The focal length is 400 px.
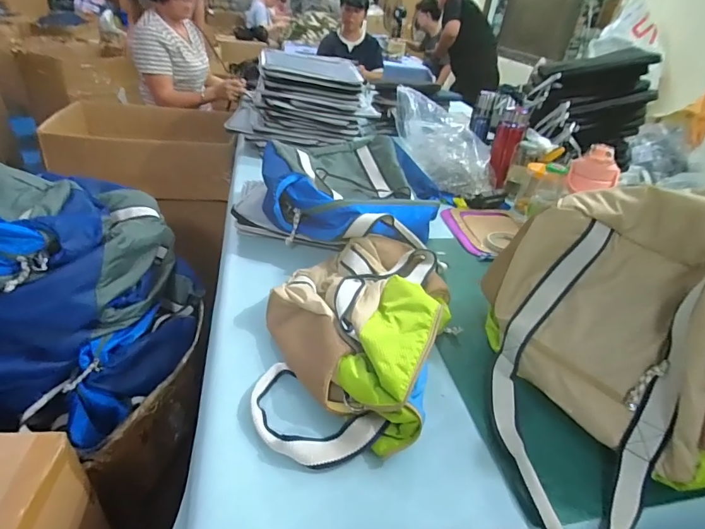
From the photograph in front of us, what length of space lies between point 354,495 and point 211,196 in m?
1.244

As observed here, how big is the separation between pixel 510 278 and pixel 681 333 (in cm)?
20.0

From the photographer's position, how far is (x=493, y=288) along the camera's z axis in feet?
1.998

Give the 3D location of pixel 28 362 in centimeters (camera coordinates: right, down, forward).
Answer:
(-58.8, 17.8, 72.6)

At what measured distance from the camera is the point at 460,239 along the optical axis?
90.6 cm

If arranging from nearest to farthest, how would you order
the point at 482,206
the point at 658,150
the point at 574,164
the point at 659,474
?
the point at 659,474 < the point at 574,164 < the point at 482,206 < the point at 658,150

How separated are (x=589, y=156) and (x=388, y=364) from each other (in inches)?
27.58

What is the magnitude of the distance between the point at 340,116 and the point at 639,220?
86.1cm

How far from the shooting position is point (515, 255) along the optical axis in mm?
564

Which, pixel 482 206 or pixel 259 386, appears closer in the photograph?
pixel 259 386

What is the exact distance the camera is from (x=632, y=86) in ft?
3.344

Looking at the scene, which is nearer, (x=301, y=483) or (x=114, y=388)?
(x=301, y=483)

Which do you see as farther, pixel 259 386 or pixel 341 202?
pixel 341 202

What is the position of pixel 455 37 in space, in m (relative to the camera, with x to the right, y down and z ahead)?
(0.578, -1.275, 2.244)

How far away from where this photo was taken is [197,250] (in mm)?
1453

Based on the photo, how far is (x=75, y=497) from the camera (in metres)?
0.499

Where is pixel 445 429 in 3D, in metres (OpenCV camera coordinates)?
(0.116, 0.204, 0.495)

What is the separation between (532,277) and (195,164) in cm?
122.6

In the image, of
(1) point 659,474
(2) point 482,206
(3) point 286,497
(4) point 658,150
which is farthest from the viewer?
(4) point 658,150

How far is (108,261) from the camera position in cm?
69.9

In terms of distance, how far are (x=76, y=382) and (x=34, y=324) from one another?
0.125 m

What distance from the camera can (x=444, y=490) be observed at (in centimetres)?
42.9

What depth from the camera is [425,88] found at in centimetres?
147.6
